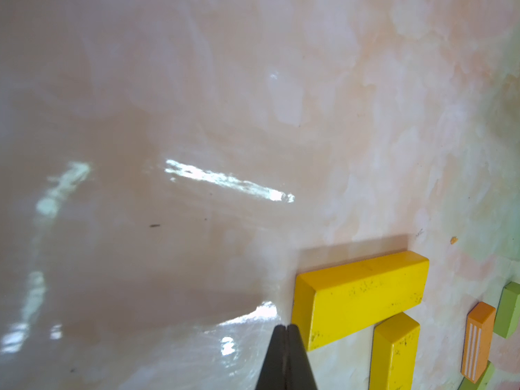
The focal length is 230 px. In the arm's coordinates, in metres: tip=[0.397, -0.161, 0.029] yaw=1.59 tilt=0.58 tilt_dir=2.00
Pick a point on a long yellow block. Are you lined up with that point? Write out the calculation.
Long yellow block: pixel (361, 295)
Where the gripper would land: (271, 314)
Gap right in the image ≈ 0.042 m
Gap up in the image ≈ 0.002 m
Image right, in the arm's axes = (cos(yaw), sin(yaw)) = (cos(1.59), sin(1.59)) = (-0.019, 1.000)
Image up, in the arm's axes = (-sin(yaw), cos(yaw)) = (-1.000, -0.019)
Move = gap right * image right + gap up * image up = 0.042 * (-0.019, 1.000) + 0.002 * (-1.000, -0.019) = (-0.003, 0.042) m
Goal = tip + move = (0.397, -0.161) + (-0.003, 0.042) = (0.394, -0.119) m
Distance to move = sqrt((-0.003)^2 + 0.042^2) = 0.042 m
Lined up (within 0.02 m)? 0.042 >= 0.02, so no
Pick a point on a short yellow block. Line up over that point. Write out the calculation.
Short yellow block: pixel (393, 360)
Where the gripper would land: (271, 314)
Gap right in the image ≈ 0.078 m
Gap up in the image ≈ -0.055 m
Image right, in the arm's axes = (cos(yaw), sin(yaw)) = (cos(1.59), sin(1.59)) = (-0.019, 1.000)
Image up, in the arm's axes = (-sin(yaw), cos(yaw)) = (-1.000, -0.019)
Move = gap right * image right + gap up * image up = 0.078 * (-0.019, 1.000) + (-0.055) * (-1.000, -0.019) = (0.054, 0.079) m
Goal = tip + move = (0.397, -0.161) + (0.054, 0.079) = (0.451, -0.082) m
Distance to move = sqrt(0.054^2 + 0.079^2) = 0.096 m
Lined up to begin with (within 0.02 m)? 0.096 >= 0.02, so no
